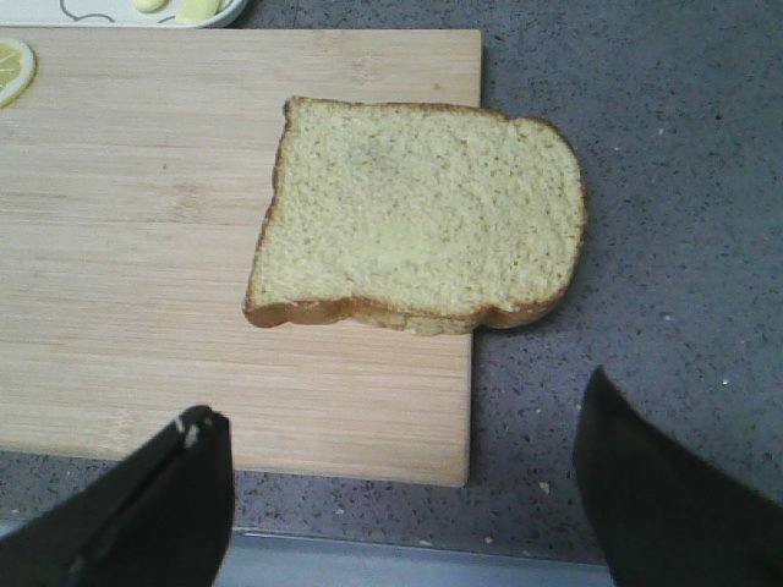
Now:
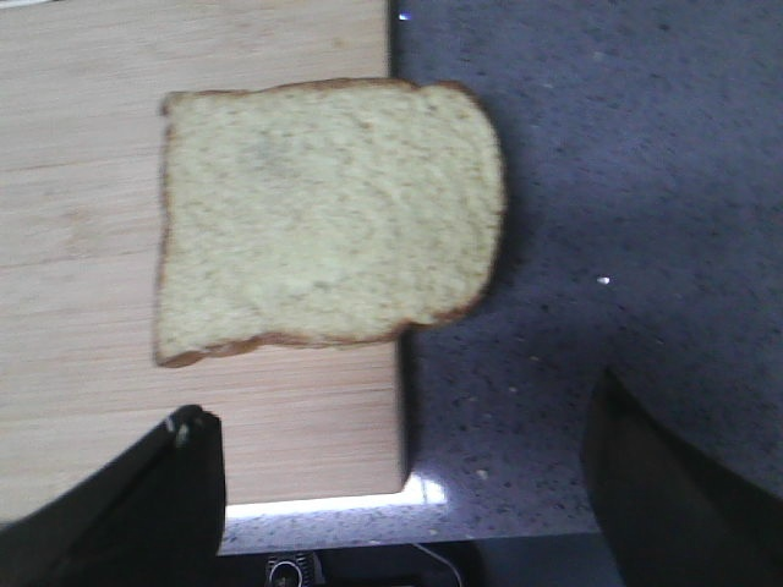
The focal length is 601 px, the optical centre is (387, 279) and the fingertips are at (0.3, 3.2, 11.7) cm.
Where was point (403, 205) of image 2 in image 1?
[492, 207]
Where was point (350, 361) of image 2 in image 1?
[426, 346]
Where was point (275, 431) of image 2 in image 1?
[343, 400]
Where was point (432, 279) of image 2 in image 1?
[516, 273]
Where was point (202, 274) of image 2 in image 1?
[301, 240]
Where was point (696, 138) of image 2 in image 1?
[751, 208]
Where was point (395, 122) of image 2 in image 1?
[489, 142]
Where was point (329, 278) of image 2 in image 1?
[420, 258]
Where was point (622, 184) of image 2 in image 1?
[684, 236]
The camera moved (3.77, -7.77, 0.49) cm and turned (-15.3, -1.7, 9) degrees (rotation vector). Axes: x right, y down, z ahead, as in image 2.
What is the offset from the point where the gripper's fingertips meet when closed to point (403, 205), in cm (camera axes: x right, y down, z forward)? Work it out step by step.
Same point in image 1: (492, 207)
Lens distortion: small
Without the rotation = (492, 207) rotated by (15.3, 1.7, -9) degrees = (492, 15)
Shift in y = 15 - 205 = -190 px
Pixels from centre = 15 - 279 = -264 px
Depth = (focal length × move down - pixels from centre × move ahead) / shift = (601 × (-7.77) - (-264) × 0.49) / (-190) = (-4669.77 - (-129.36)) / (-190) = -4540.41 / (-190) = 23.9 cm
Right of the camera = (x - centre x) × depth / focal length = (403 - 387) × 23.9 / 601 = 0.6 cm
Down from the camera = (y - centre y) × depth / focal length = (205 - 279) × 23.9 / 601 = -2.9 cm
Offset = (right, down, depth) - fingertips = (0.6, -2.9, 23.9) - (0.3, 3.2, 11.7) = (0.3, -6.1, 12.2) cm
Would closing now pinch that exact spot? no
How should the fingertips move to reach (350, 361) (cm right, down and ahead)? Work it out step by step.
Same point in image 1: (426, 346)
Lens distortion: small
Without the rotation = (426, 346) rotated by (15.3, 1.7, -9) degrees = (442, 177)
Shift in y = 177 - 361 = -184 px
Pixels from centre = 177 - 279 = -102 px
Depth = (focal length × move down - pixels from centre × move ahead) / shift = (601 × (-7.77) - (-102) × 0.49) / (-184) = (-4669.77 - (-49.98)) / (-184) = -4619.79 / (-184) = 25.1 cm
Right of the camera = (x - centre x) × depth / focal length = (350 - 387) × 25.1 / 601 = -1.5 cm
Down from the camera = (y - centre y) × depth / focal length = (361 - 279) × 25.1 / 601 = 3.4 cm
Offset = (right, down, depth) - fingertips = (-1.5, 3.4, 25.1) - (0.3, 3.2, 11.7) = (-1.8, 0.2, 13.4) cm
Would closing now pinch that exact spot? no
